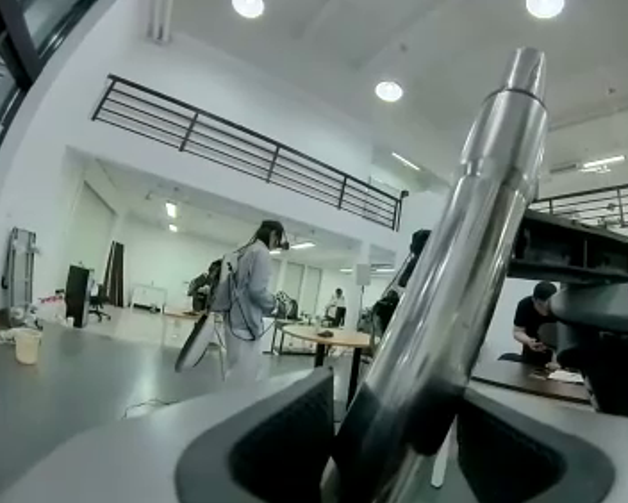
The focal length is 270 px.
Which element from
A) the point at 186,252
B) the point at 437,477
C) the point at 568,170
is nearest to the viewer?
the point at 437,477

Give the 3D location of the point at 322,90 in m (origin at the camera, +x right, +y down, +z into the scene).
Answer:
(0.023, -3.489, 5.382)

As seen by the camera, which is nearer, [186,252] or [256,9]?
[256,9]

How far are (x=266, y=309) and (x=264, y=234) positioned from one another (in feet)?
1.810

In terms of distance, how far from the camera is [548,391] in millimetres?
839

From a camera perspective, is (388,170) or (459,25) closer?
(459,25)

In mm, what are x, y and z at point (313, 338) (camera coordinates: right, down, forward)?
(-25, 716, 2219)

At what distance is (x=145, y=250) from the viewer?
7532 millimetres

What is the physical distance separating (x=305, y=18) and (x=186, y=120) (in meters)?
2.692

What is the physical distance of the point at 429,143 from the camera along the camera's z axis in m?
6.263

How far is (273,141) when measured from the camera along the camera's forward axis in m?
4.972

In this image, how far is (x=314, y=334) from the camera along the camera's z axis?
7.817 ft

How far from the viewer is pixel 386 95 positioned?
16.031 ft

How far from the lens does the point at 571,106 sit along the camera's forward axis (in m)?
3.473

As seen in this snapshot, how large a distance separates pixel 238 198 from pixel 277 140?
1.434 metres

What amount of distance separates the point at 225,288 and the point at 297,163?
3.762 metres

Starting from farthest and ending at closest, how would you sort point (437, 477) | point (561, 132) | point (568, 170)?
point (568, 170) → point (561, 132) → point (437, 477)

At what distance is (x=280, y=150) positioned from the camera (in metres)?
5.114

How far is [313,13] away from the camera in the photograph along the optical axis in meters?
3.844

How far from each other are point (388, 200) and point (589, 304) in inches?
258.20

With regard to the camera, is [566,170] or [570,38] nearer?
[570,38]

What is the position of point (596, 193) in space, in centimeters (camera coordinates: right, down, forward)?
(513.3, -110.6, 312.4)

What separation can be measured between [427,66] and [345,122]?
88.75 inches
